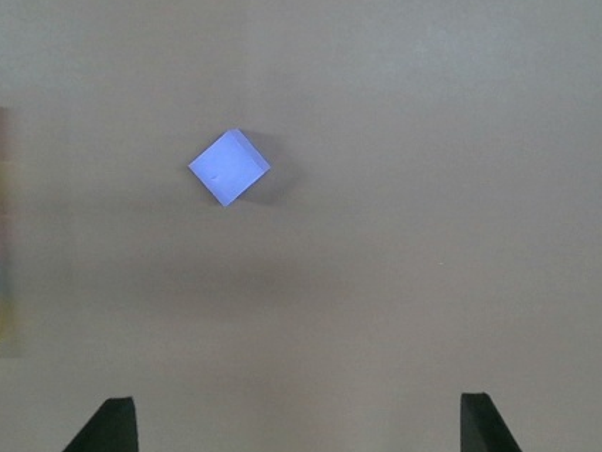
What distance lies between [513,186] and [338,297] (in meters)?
0.25

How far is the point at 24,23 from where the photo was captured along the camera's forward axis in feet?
2.10

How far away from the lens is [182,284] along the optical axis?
69.7cm

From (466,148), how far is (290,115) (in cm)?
21.1

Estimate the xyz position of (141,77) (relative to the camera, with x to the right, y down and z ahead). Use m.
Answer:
(-0.186, -0.174, 0.645)

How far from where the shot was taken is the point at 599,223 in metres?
0.64

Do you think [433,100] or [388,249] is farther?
[388,249]

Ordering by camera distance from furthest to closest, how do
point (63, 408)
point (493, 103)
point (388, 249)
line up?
point (63, 408), point (388, 249), point (493, 103)

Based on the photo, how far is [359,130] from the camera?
64.0 centimetres

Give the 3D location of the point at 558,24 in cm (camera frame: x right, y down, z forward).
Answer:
(29.3, -22.9, 59.7)

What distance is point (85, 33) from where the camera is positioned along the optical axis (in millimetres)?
639

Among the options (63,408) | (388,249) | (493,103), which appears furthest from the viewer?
(63,408)

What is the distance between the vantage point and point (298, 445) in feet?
2.41

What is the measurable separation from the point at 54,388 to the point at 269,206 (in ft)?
1.23

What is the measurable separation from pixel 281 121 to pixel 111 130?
20.3cm

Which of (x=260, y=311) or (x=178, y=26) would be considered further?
(x=260, y=311)

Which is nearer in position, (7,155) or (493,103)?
(493,103)

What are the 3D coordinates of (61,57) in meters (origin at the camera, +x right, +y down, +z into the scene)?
(-0.278, -0.197, 0.647)

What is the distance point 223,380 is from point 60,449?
0.25m

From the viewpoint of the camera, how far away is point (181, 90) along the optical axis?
645mm

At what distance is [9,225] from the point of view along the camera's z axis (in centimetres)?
69.7

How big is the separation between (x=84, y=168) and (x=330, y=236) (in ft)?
1.01

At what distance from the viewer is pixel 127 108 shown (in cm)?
65.4
